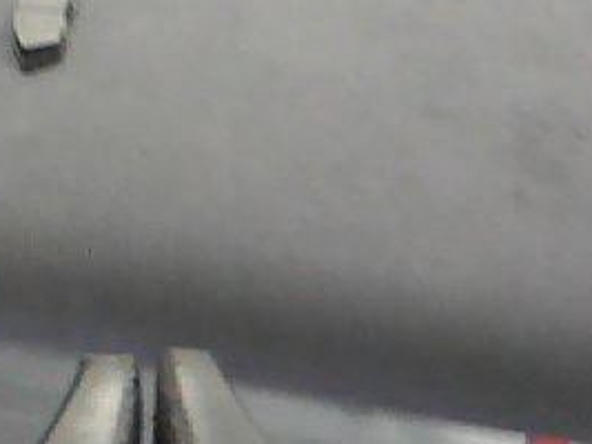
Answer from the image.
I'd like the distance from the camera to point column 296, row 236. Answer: 55.4 cm
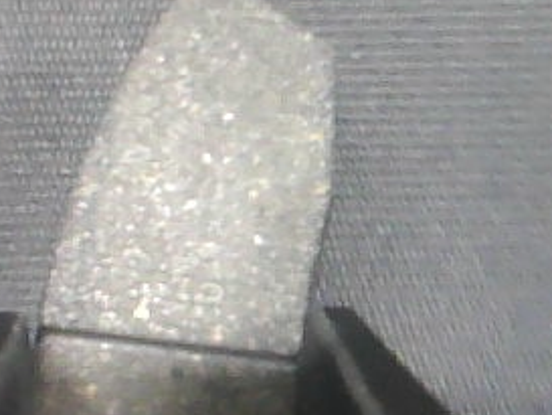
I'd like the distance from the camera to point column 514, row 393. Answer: 21.2 cm
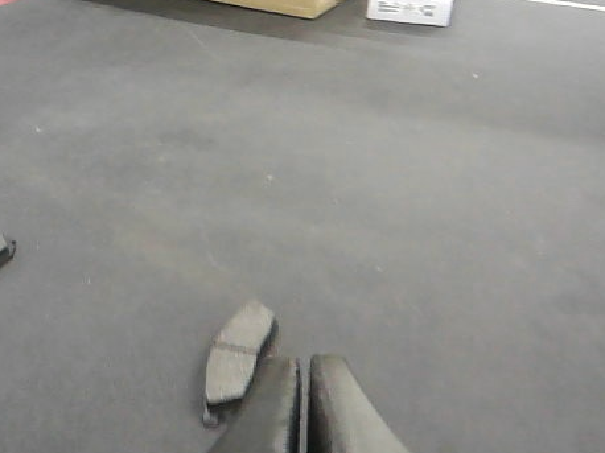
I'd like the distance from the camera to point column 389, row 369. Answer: 45.7 cm
